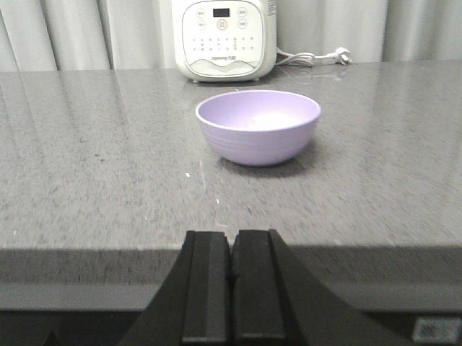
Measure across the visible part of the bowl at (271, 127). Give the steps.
Real size ≈ 11.3 cm
Edges: (201, 127), (314, 127)
Apparent size = 314 - 201 = 113 px
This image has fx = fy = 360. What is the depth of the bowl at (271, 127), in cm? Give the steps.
Depth = focal length * real size / apparent size = 360 * 11.3 / 113 = 36.0 cm
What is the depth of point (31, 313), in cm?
34.3
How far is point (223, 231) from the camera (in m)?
0.287
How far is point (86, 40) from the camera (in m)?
0.846
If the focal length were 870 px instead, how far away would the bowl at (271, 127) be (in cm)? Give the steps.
Depth = focal length * real size / apparent size = 870 * 11.3 / 113 = 87.0 cm
